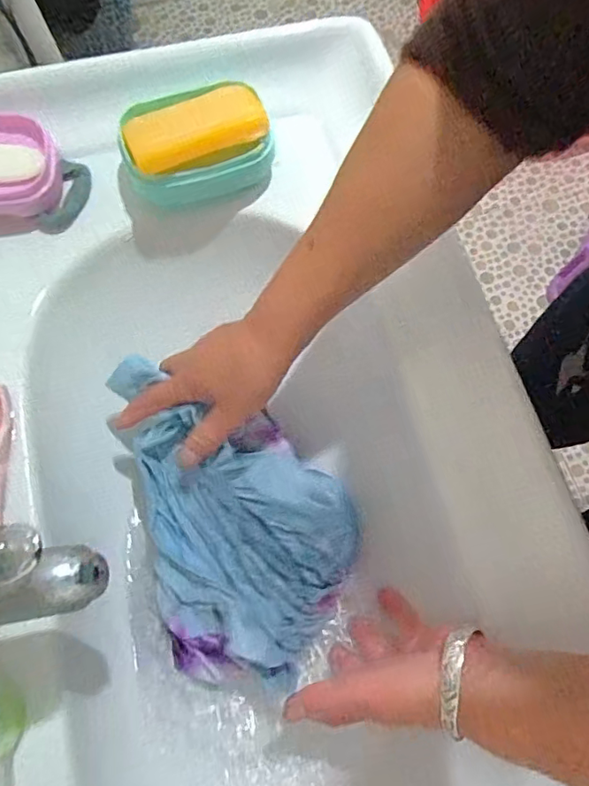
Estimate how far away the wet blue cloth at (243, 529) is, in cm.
41.0
